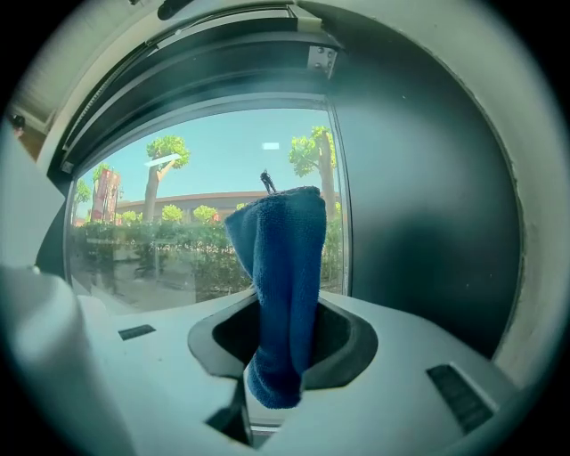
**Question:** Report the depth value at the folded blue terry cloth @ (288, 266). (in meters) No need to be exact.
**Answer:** It's roughly 0.07 m from the lens.

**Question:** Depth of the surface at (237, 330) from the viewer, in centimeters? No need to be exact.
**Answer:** Close to 6 cm.

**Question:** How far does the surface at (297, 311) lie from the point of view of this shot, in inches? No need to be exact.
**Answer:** Roughly 3 in.

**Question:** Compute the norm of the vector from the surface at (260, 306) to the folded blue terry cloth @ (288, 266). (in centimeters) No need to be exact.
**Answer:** Roughly 3 cm in a straight line.

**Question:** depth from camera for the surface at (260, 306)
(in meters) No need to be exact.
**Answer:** Looks like 0.08 m.

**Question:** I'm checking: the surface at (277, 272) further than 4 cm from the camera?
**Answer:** Yes.

